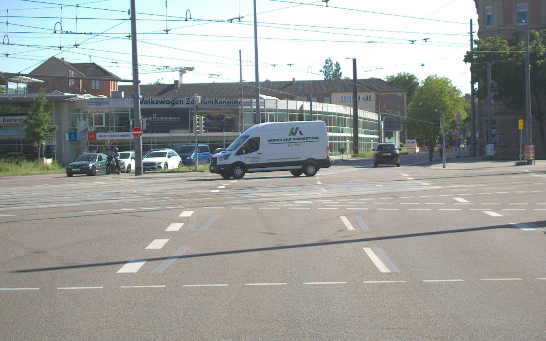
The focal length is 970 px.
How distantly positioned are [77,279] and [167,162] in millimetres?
51793

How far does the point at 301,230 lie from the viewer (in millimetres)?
18267

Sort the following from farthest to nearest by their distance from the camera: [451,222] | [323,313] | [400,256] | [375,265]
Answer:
[451,222]
[400,256]
[375,265]
[323,313]

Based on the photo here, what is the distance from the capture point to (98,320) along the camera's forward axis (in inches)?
351

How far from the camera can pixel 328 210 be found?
73.8 feet

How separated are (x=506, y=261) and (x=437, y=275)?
200 cm

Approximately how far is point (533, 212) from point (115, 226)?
950cm

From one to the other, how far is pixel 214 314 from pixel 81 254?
5.82m

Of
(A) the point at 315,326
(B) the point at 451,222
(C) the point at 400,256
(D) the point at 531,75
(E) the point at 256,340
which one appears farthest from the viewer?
(D) the point at 531,75

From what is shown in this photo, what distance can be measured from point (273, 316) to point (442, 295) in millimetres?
2279

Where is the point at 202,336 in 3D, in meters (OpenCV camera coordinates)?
(-0.56, 1.38, 7.98)

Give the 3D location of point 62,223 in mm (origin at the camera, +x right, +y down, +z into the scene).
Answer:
(-4182, 1125, 19541)

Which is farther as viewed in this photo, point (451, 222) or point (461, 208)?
point (461, 208)

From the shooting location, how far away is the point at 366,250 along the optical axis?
15.0 metres

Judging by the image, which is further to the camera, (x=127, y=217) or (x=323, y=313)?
(x=127, y=217)

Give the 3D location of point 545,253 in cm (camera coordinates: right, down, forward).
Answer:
(413, 129, 1468)

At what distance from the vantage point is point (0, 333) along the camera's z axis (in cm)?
826

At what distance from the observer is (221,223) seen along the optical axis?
1949 centimetres

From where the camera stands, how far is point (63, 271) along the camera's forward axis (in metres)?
12.5

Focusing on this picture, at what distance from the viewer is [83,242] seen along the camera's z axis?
1609cm

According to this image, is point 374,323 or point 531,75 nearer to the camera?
point 374,323

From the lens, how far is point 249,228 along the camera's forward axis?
18.5 meters

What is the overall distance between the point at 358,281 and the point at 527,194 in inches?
694
